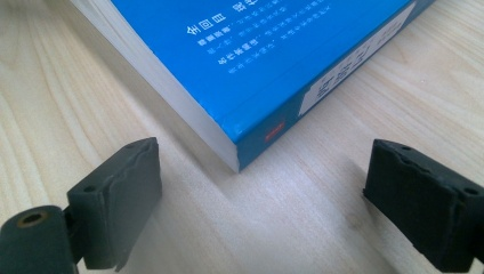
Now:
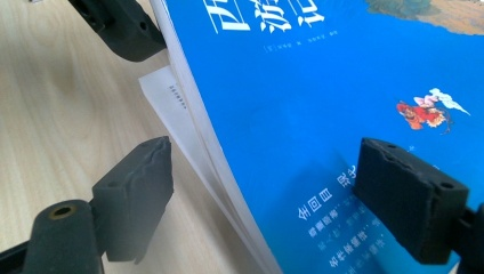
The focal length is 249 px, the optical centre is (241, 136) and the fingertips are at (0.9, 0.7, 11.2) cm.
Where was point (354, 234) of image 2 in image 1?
[245, 42]
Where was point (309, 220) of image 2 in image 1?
[199, 35]
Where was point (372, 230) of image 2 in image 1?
[264, 38]
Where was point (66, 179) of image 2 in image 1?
out of view
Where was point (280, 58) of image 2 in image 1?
out of view
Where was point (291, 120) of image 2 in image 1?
out of view
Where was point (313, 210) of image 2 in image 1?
[204, 28]
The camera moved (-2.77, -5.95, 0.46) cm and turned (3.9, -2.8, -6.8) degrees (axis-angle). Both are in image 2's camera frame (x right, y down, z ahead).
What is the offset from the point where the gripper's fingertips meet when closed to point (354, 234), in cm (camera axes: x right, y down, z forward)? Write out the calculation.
Same point in image 1: (245, 42)
Lens distortion: small
With the camera's turn undone = (245, 42) rotated by (-3.9, 2.8, 6.8) degrees = (267, 62)
Parallax in y = 62 - 234 = -172 px
Pixels from centre = 62 - 136 = -74 px
Depth = (focal length * move down - pixels from centre * move ahead) / parallax = (249 * (-5.95) - (-74) * 0.46) / (-172) = (-1481.55 - (-34.04)) / (-172) = -1447.51 / (-172) = 8.4 cm
Right of the camera = (x - centre x) * depth / focal length = (354 - 241) * 8.4 / 249 = 3.8 cm
Down from the camera = (y - centre y) * depth / focal length = (234 - 136) * 8.4 / 249 = 3.3 cm
From the fingertips = (right, down, depth) - fingertips = (3.8, 3.3, 8.4) - (0.9, 0.7, 11.2) = (2.9, 2.6, -2.8) cm
Between the fingers? maybe
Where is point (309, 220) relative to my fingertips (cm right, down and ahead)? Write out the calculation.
Same point in image 1: (199, 35)
Lens distortion: small
With the camera's turn undone = (199, 35) rotated by (-3.9, 2.8, 6.8) degrees = (223, 51)
Parallax in y = 51 - 220 = -169 px
Pixels from centre = 51 - 136 = -85 px
Depth = (focal length * move down - pixels from centre * move ahead) / parallax = (249 * (-5.95) - (-85) * 0.46) / (-169) = (-1481.55 - (-39.1)) / (-169) = -1442.45 / (-169) = 8.5 cm
Right of the camera = (x - centre x) * depth / focal length = (309 - 241) * 8.5 / 249 = 2.3 cm
Down from the camera = (y - centre y) * depth / focal length = (220 - 136) * 8.5 / 249 = 2.9 cm
From the fingertips = (right, down, depth) - fingertips = (2.3, 2.9, 8.5) - (0.9, 0.7, 11.2) = (1.4, 2.2, -2.7) cm
Between the fingers? maybe
